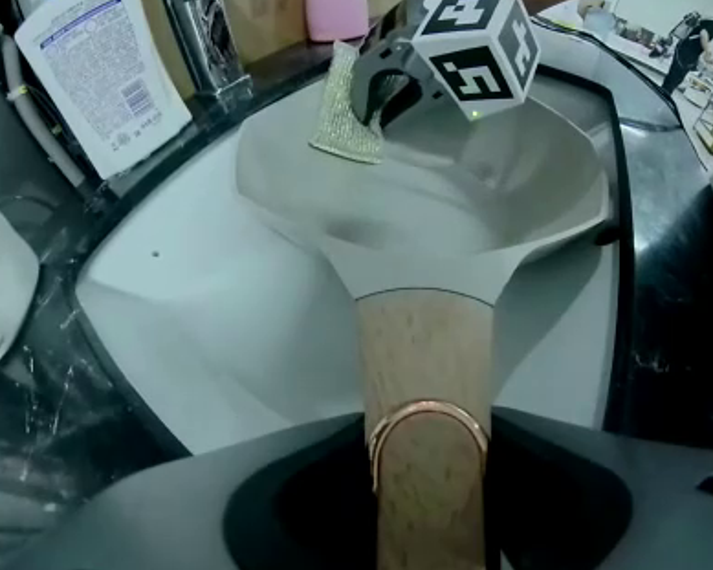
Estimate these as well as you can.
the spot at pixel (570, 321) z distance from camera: 13 cm
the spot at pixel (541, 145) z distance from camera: 21 cm
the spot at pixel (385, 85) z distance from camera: 26 cm
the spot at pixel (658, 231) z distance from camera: 10 cm
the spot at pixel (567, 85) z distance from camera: 22 cm
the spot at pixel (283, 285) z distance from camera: 19 cm
